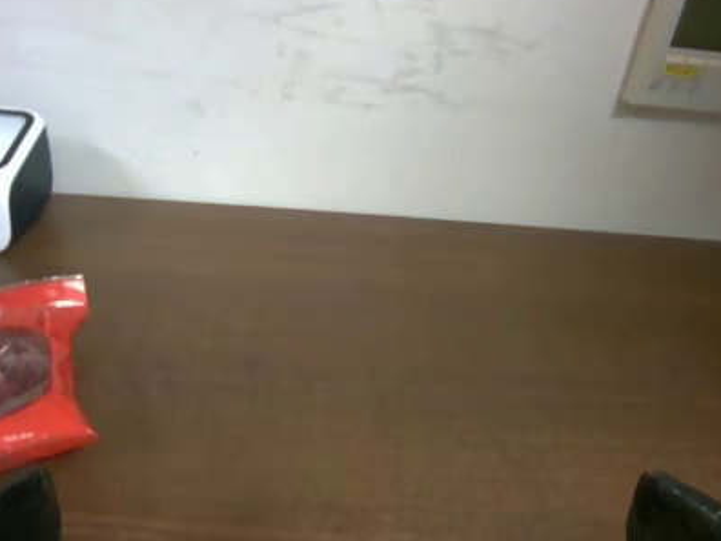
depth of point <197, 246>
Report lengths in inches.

Approx. 21.0 in.

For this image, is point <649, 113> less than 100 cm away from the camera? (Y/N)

Y.

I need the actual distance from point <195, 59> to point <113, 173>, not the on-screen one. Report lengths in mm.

Approx. 148 mm.

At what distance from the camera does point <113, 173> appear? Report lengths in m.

Approx. 0.605 m.

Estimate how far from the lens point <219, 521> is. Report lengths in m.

Approx. 0.278 m.

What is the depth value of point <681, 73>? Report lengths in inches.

Approx. 24.0 in.

